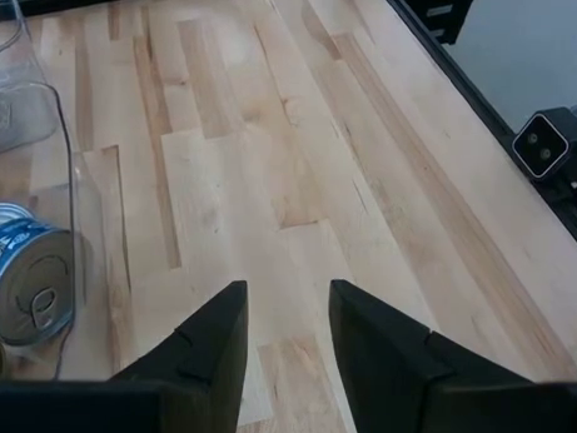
(1) Tell me the distance from the camera to point x=86, y=376. Measure in mm. Number only.
Solution: 280
(2) Say the depth of point x=60, y=287. Measure in mm. Number only.
Solution: 279
(3) So how far away from us is point x=386, y=140 in this picture in mm? Number only.
Solution: 409
(4) Between point x=386, y=294 and point x=369, y=16, which is nearer the lens?
Solution: point x=386, y=294
(5) Tell me the distance from the viewpoint to point x=19, y=56. Measure in mm. Number only.
Solution: 480
(6) Work out how far point x=332, y=225 is from the camera's viewpoint. Measure in mm. Number only.
Solution: 354
